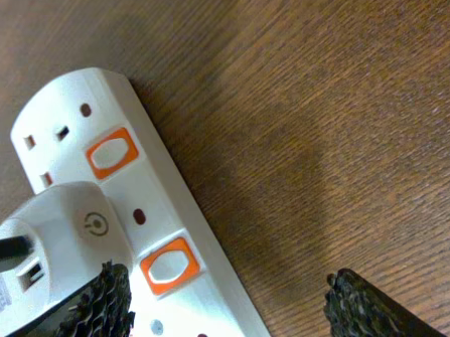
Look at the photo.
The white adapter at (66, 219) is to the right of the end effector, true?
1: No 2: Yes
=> 1
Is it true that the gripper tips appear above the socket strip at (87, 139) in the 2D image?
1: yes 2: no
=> 2
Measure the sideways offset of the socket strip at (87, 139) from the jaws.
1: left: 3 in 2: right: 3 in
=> 1
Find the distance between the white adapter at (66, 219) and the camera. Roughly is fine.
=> 4 in
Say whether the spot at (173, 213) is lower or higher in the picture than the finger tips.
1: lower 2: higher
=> 2
